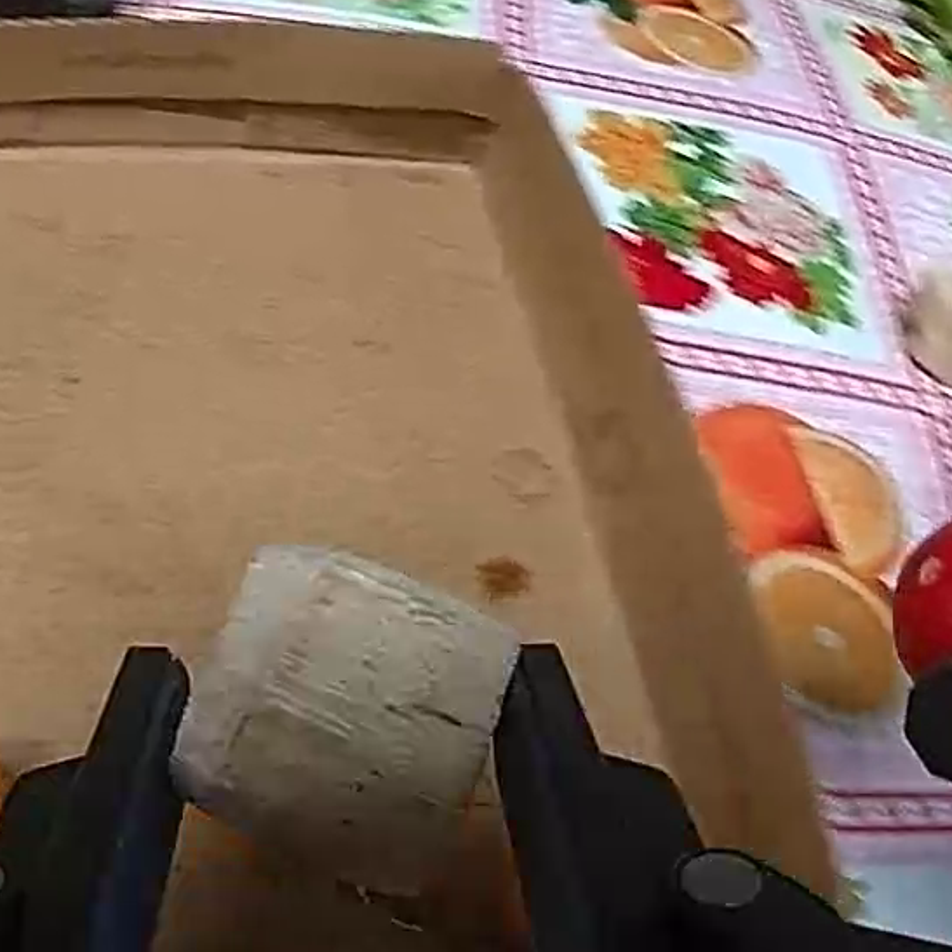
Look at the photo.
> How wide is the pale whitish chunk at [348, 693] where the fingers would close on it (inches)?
1.1in
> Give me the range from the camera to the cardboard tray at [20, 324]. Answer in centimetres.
23.9cm
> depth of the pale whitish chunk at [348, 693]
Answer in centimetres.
10.0cm
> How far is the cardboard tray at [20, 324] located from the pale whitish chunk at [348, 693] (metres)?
0.164m
